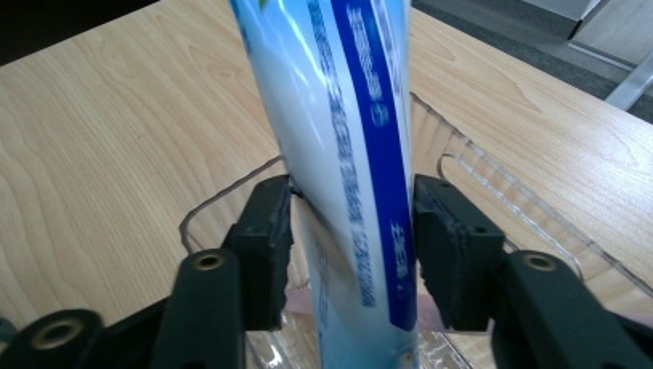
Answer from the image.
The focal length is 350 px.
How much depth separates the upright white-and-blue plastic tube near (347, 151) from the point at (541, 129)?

18.5 centimetres.

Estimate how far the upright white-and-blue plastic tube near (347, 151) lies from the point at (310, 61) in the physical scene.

2.1 centimetres.

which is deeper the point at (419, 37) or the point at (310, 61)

The point at (419, 37).

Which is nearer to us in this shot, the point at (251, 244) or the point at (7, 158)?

The point at (251, 244).

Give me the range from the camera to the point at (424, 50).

32.0 centimetres.

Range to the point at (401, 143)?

8.1 centimetres.

